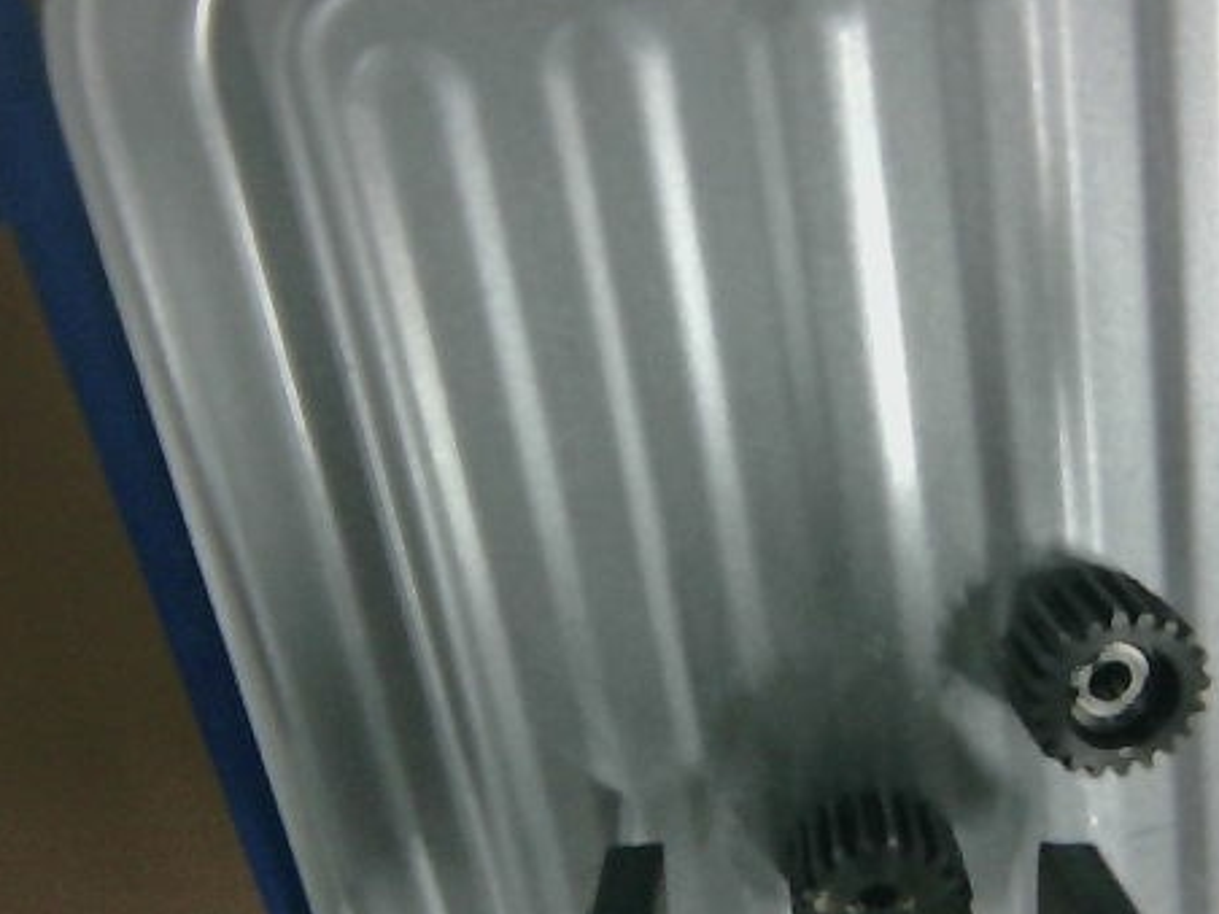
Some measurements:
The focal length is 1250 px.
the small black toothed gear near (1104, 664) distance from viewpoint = 5.7 in
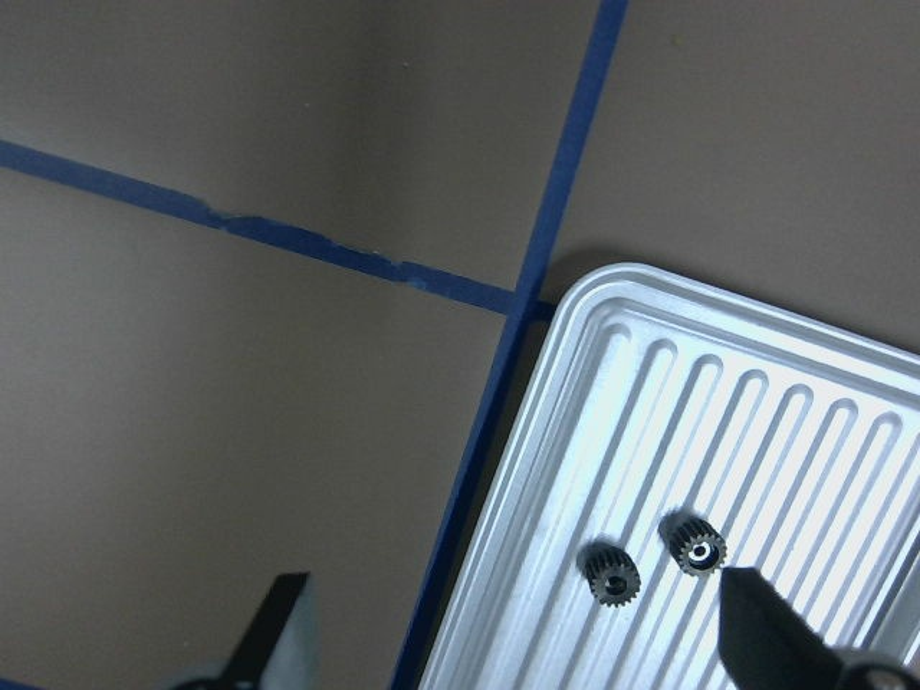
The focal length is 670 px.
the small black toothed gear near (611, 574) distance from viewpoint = 11.4 in
